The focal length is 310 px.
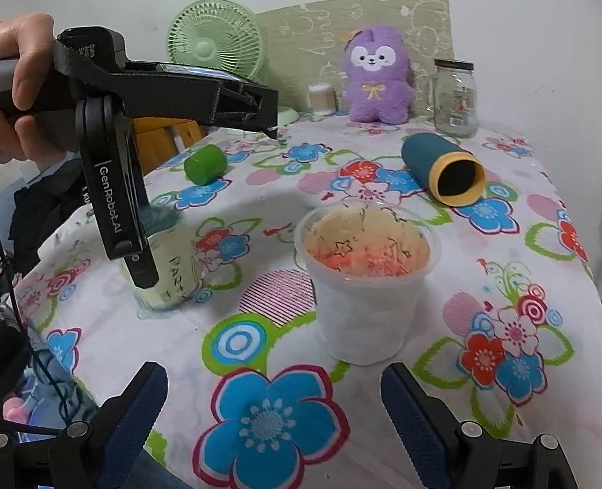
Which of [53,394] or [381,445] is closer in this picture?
[381,445]

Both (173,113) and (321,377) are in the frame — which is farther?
(321,377)

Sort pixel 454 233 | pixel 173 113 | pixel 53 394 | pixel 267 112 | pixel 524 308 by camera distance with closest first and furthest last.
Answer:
pixel 173 113 → pixel 267 112 → pixel 524 308 → pixel 454 233 → pixel 53 394

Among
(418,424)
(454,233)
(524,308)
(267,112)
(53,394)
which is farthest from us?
(53,394)

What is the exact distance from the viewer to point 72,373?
0.629ft

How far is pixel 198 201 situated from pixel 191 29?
0.395 metres

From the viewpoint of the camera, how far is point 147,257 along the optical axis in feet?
0.572

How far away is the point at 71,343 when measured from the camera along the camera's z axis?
0.219 meters

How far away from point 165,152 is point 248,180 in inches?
29.11

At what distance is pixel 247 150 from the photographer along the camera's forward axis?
21.30 inches

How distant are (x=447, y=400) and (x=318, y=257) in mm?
117

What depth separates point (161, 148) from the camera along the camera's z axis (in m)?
0.980

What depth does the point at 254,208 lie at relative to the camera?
0.354 metres

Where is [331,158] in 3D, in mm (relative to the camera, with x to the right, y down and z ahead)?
(47, -128, 441)

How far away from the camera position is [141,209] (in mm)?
230

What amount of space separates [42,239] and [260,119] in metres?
1.066

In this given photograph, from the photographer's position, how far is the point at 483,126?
54.1cm

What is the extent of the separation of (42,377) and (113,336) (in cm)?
55.1

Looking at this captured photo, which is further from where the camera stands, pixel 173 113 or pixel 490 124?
pixel 490 124

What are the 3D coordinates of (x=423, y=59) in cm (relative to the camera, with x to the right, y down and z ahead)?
(26.9, -40.8, 53.5)

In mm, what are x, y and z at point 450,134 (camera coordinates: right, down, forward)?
(272, -206, 483)

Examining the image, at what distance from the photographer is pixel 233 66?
0.526m

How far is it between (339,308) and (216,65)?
56.7cm
